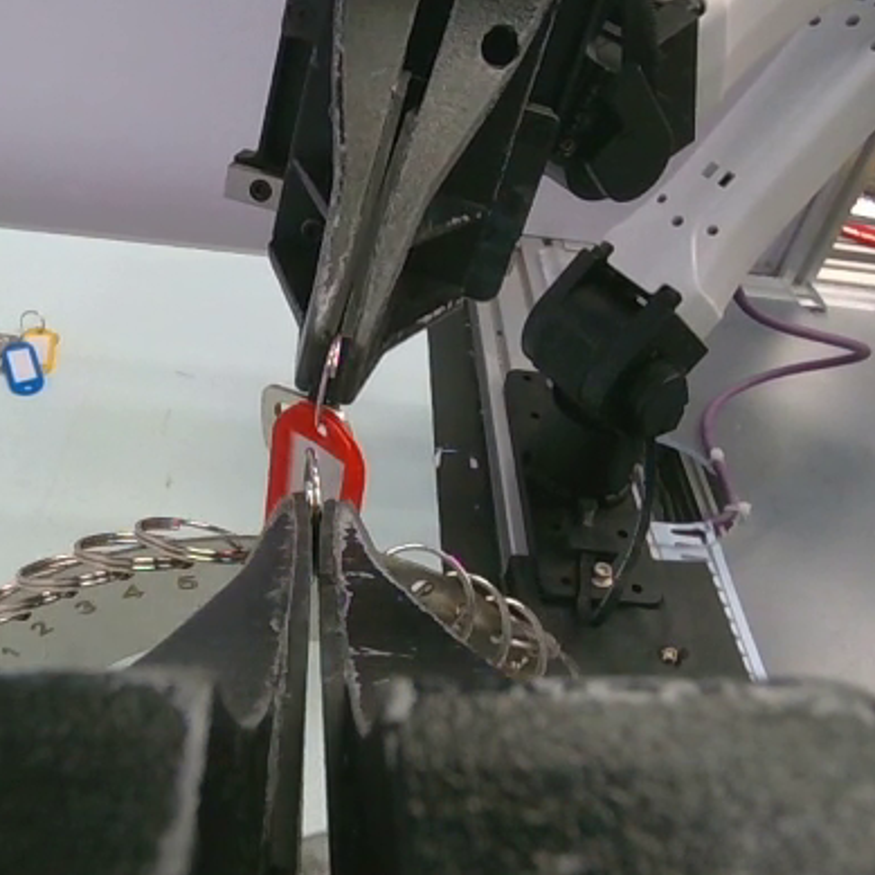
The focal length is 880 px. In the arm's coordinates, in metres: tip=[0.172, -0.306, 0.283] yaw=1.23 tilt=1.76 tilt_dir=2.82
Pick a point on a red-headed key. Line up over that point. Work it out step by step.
Red-headed key: at (304, 428)
Where the gripper would land: below the image
Gap right in the image ≈ -0.002 m
Gap up in the image ≈ 0.025 m
Image right, in the arm's axes = (cos(yaw), sin(yaw)) = (cos(1.23), sin(1.23)) = (0.334, 0.942)
Image up, in the arm's axes = (-sin(yaw), cos(yaw)) = (-0.942, 0.334)
Move = gap right × image right + gap up × image up = -0.002 × (0.334, 0.942) + 0.025 × (-0.942, 0.334) = (-0.024, 0.006) m
Goal = tip + move = (0.172, -0.306) + (-0.024, 0.006) = (0.148, -0.300) m
Length of the move = √((-0.024)² + 0.006²) = 0.025 m
Lined up before the move (within 0.02 m)? 0.025 ≥ 0.02, so no
